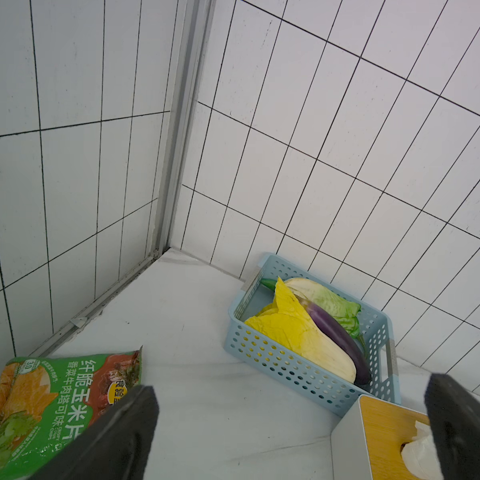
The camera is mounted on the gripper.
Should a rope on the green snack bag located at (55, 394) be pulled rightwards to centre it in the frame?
Yes

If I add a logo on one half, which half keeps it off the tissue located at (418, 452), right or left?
Left

